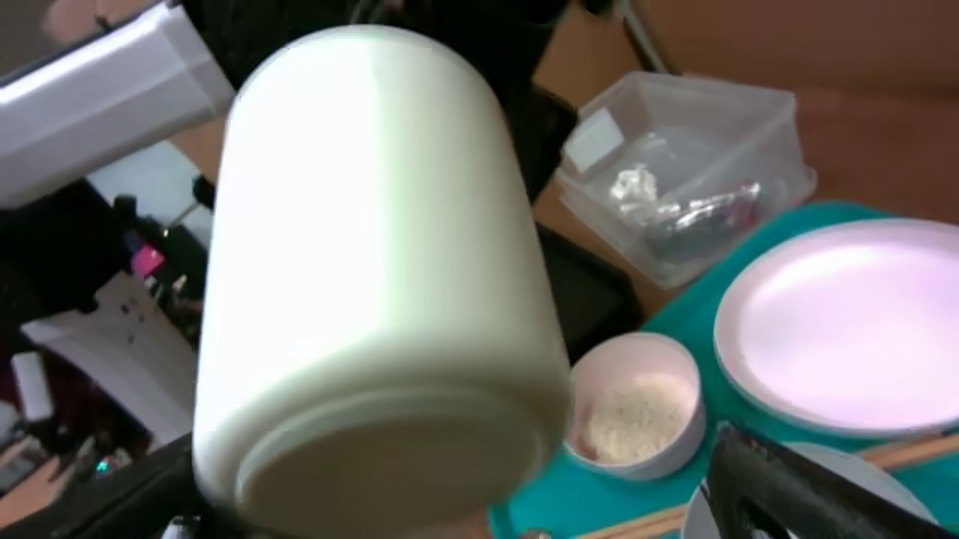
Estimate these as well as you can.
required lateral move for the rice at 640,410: right
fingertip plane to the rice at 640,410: 24cm
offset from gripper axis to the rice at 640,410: right: 13cm, then down: 20cm
